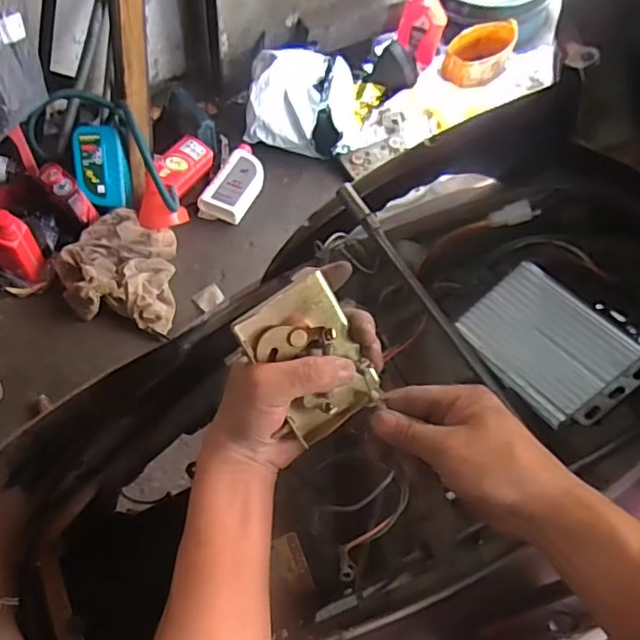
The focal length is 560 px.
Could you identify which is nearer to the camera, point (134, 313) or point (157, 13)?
point (134, 313)

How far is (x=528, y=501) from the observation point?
33.1cm

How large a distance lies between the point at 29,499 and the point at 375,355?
38.4 centimetres

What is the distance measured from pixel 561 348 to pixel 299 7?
1.450 meters

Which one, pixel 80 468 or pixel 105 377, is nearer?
pixel 105 377

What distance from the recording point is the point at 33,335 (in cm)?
120.1

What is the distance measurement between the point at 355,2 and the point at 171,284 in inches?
38.02

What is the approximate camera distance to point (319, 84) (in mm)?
1613

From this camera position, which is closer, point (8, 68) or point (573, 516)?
point (573, 516)

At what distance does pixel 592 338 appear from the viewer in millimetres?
469

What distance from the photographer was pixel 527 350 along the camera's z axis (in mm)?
480

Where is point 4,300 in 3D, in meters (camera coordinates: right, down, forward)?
(-0.737, -0.047, 1.223)

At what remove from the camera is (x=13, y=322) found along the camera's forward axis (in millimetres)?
1205

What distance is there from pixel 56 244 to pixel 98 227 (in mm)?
117

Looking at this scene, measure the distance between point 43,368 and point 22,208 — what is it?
41.6cm

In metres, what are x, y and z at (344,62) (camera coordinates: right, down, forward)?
(0.049, -0.688, 1.662)

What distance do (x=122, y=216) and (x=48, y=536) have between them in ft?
3.004

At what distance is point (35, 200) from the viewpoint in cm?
132.6

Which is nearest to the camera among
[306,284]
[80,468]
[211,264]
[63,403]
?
[306,284]

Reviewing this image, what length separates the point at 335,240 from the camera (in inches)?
18.49

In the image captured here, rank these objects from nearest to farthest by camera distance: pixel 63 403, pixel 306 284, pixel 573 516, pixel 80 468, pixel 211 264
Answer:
pixel 573 516 < pixel 306 284 < pixel 63 403 < pixel 80 468 < pixel 211 264

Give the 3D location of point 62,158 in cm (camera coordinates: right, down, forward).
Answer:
(-64.4, -39.7, 136.3)

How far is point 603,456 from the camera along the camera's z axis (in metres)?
0.451
